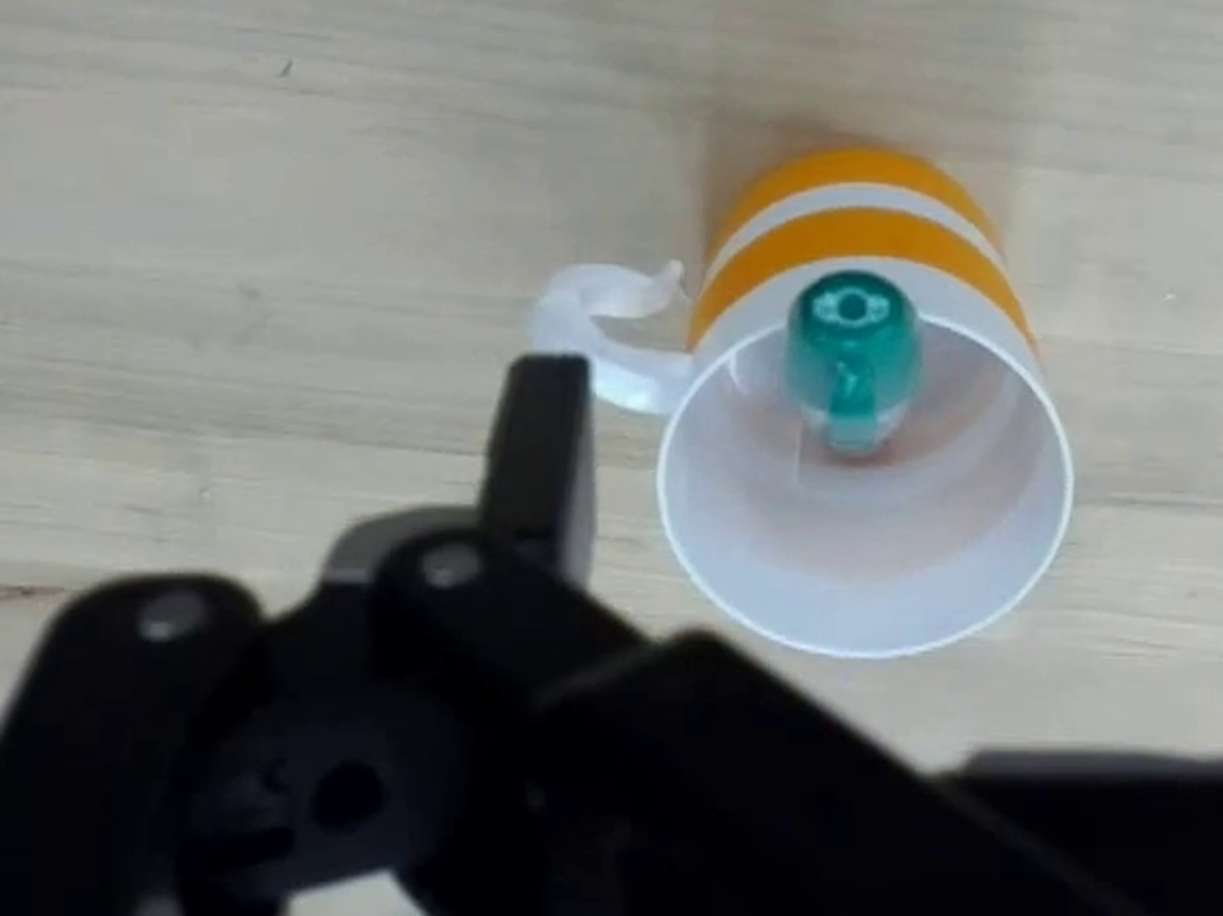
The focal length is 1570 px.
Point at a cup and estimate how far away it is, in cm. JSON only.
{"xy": [863, 554], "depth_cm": 31.7}
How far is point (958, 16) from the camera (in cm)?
32.5
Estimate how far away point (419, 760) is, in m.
0.115
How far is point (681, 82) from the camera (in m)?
0.334
